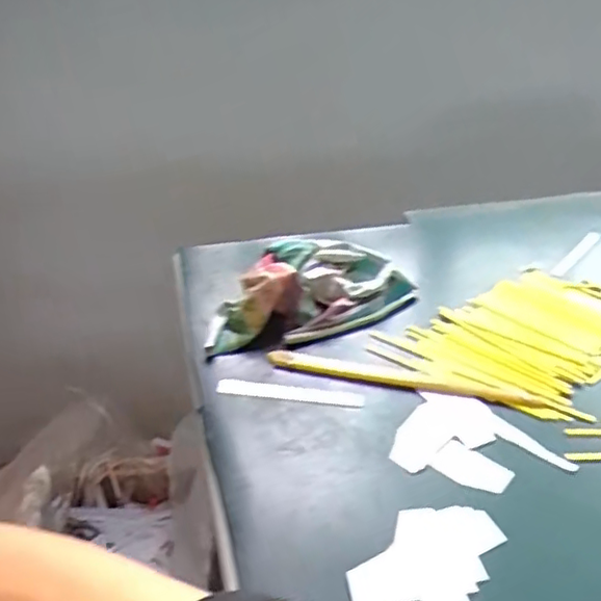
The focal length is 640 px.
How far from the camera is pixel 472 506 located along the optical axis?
1.334ft

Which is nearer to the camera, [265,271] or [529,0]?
[265,271]

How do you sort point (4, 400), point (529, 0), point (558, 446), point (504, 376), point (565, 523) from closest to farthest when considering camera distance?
1. point (565, 523)
2. point (558, 446)
3. point (504, 376)
4. point (529, 0)
5. point (4, 400)

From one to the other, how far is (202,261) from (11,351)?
862 mm

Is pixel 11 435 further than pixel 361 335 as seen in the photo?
Yes

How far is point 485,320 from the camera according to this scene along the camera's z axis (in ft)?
1.861

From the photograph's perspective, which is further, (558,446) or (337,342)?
(337,342)

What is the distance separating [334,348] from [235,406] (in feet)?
0.327

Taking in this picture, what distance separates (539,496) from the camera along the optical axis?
0.418m

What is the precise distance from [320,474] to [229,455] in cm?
6.5

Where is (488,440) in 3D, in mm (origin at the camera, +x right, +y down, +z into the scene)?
(134, 100, 456)

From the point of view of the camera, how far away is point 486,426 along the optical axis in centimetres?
46.4

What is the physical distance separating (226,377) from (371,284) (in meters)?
0.169

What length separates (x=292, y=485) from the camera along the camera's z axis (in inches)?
16.63

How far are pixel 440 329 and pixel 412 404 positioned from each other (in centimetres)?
9.8

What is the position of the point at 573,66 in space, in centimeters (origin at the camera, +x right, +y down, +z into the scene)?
(44.7, -38.4, 105.0)

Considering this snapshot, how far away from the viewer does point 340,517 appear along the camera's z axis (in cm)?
40.6

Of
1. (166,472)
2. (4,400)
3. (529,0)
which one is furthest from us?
(4,400)

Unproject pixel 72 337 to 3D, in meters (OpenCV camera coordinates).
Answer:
(-0.451, 0.073, 1.266)

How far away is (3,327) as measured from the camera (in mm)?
1271

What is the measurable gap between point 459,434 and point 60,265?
85.5 cm

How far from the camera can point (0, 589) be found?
0.236m

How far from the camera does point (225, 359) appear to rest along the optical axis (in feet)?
1.717
